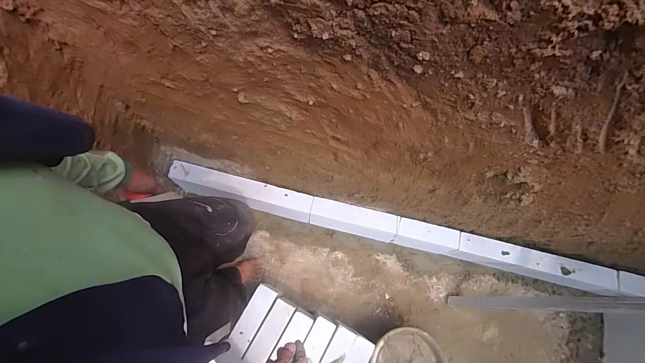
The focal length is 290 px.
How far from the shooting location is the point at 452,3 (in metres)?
0.347

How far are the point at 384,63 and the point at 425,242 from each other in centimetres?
88.3

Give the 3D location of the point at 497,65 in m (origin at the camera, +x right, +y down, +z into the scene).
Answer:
(0.249, -0.165, 0.416)

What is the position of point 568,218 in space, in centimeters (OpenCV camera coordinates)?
(69.4, 10.4, 82.5)

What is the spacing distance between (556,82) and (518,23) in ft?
0.457

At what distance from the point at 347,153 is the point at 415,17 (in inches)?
17.04

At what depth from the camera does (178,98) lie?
0.720 m

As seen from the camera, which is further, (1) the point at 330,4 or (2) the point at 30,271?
(1) the point at 330,4

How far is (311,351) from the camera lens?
102.1cm

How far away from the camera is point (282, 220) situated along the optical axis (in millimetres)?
1325

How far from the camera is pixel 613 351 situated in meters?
1.149

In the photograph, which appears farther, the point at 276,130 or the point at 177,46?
the point at 276,130

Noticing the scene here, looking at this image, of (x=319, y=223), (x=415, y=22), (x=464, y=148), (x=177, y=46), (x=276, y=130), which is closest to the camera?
(x=415, y=22)

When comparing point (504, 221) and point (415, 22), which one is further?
point (504, 221)

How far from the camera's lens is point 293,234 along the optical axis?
4.363 feet

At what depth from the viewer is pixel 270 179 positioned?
114.6 cm

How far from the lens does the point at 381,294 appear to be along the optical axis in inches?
49.89

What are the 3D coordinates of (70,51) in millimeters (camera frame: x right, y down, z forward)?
(-569, -293, 660)

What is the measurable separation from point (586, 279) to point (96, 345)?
146.7 cm

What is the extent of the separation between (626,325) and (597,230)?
0.627m

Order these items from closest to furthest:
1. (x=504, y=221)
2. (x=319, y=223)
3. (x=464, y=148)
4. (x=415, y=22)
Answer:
(x=415, y=22)
(x=464, y=148)
(x=504, y=221)
(x=319, y=223)

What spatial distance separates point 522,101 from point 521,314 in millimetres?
1195

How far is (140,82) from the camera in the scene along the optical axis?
2.279ft
